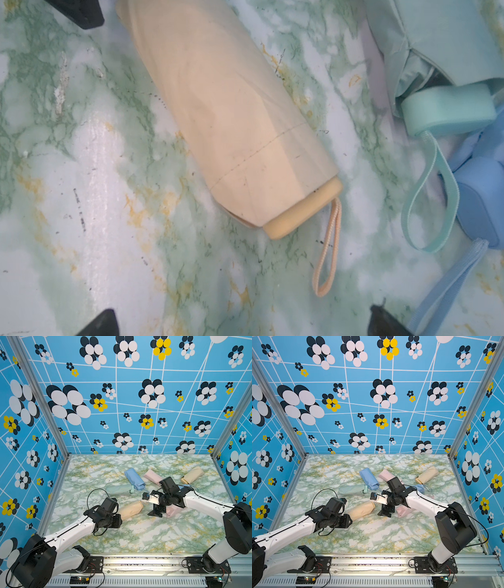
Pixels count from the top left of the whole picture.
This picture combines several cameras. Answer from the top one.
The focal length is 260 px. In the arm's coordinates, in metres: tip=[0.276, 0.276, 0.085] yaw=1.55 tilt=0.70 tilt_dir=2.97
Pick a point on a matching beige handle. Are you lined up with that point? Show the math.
Matching beige handle: at (301, 207)
Going straight down, the gripper lands at: (223, 286)
Offset right in the picture ≈ 0.039 m
Offset up in the picture ≈ 0.044 m
Picture right, in the arm's axes = (cos(yaw), sin(yaw)) = (cos(1.55), sin(1.55)) = (0.021, 1.000)
Picture up, in the arm's axes = (-sin(yaw), cos(yaw)) = (-1.000, 0.021)
Move = offset right × picture right + offset up × picture up = 0.039 × (0.021, 1.000) + 0.044 × (-1.000, 0.021) = (-0.043, 0.040) m
New position = tip + move = (0.276, 0.276) + (-0.043, 0.040) = (0.233, 0.316) m
Length of the move = √((-0.043)² + 0.040²) = 0.059 m
Lined up (within 0.02 m)? 0.059 ≥ 0.02, so no
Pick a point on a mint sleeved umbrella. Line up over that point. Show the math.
Mint sleeved umbrella: at (434, 18)
Going straight down, the gripper lands at: (223, 286)
Offset right in the picture ≈ 0.122 m
Offset up in the picture ≈ 0.151 m
Picture right, in the arm's axes = (cos(yaw), sin(yaw)) = (cos(1.55), sin(1.55)) = (0.021, 1.000)
Picture up, in the arm's axes = (-sin(yaw), cos(yaw)) = (-1.000, 0.021)
Move = offset right × picture right + offset up × picture up = 0.122 × (0.021, 1.000) + 0.151 × (-1.000, 0.021) = (-0.148, 0.125) m
New position = tip + move = (0.276, 0.276) + (-0.148, 0.125) = (0.128, 0.401) m
Length of the move = √((-0.148)² + 0.125²) = 0.194 m
Lined up before the move (within 0.02 m)? 0.194 ≥ 0.02, so no
